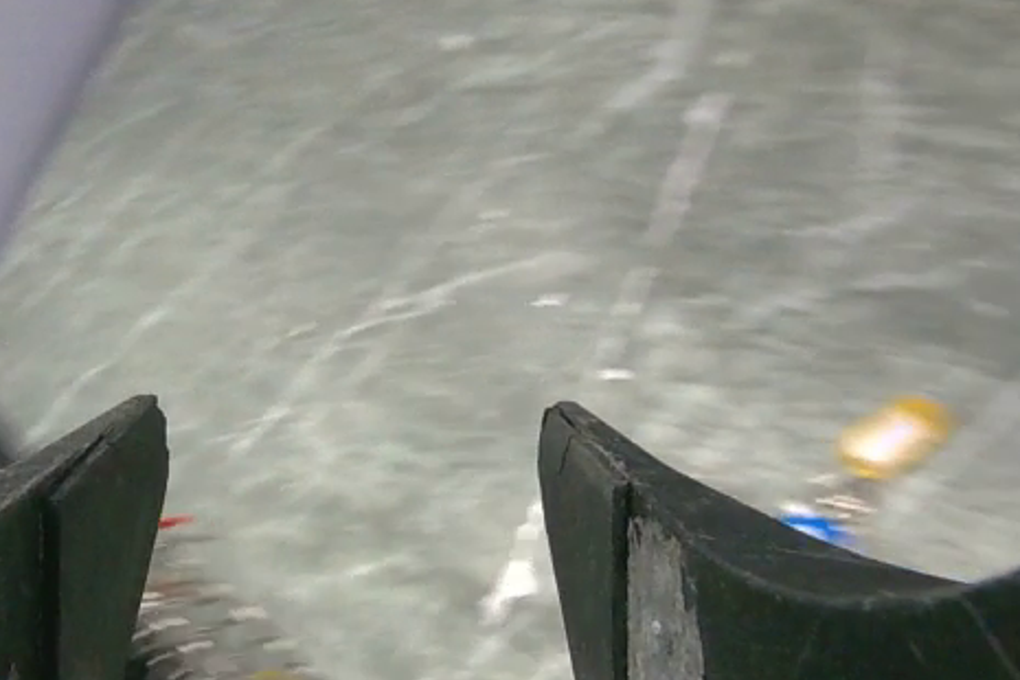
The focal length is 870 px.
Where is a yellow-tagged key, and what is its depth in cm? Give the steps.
Position in the image: (887, 442)
Edge pixels: (845, 468), (945, 409)
Size in the image = sqrt((945 - 845)^2 + (468 - 409)^2) = 116 px
Real size: about 5.3 cm
Distance from the camera = focal length * real size / size in the image = 870 * 5.3 / 116 = 39.8 cm
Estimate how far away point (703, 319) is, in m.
0.464
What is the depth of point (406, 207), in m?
0.565
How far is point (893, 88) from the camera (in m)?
0.460
